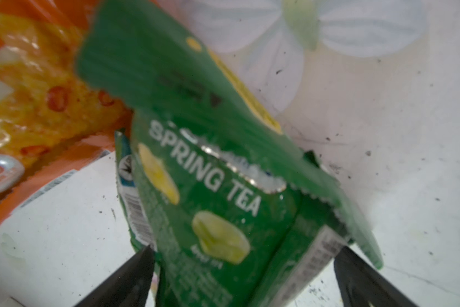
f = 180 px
Q: What three-part shift, in the hand's frame, reaches the orange packet at pixel (x=27, y=90)? Tell me briefly.
A: Estimate: 8.2 centimetres left, 7.5 centimetres up and 1.3 centimetres forward.
